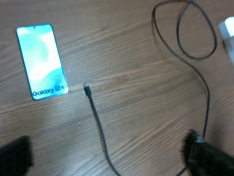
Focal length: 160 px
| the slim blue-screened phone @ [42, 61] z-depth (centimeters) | 33.3 |
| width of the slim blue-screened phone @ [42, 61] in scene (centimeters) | 7.4 |
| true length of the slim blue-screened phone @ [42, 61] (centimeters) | 15.5 |
